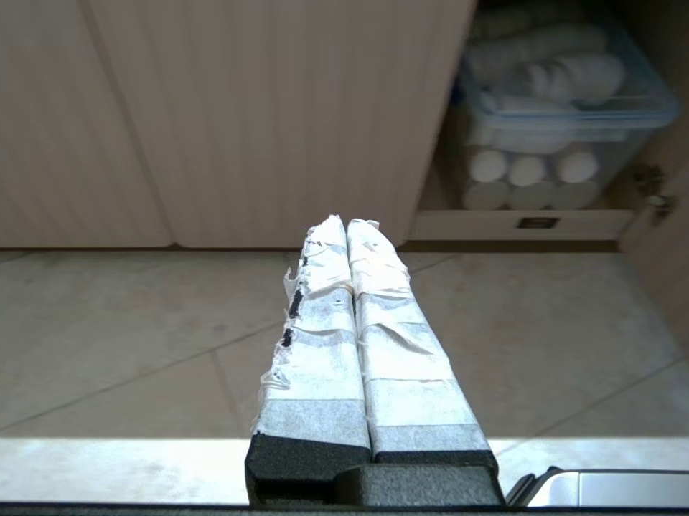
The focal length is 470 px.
[INFO] measured depth of the spot at (296, 157): 68.6 cm.
[INFO] the spot at (649, 395) minus the spot at (355, 31) depth: 26.3 cm.
[INFO] the spot at (336, 145) distance from viewpoint: 67.4 cm.
[INFO] depth at the spot at (247, 53): 54.5 cm.
[INFO] nearer of the spot at (624, 364) and the spot at (338, 73): The spot at (338, 73).
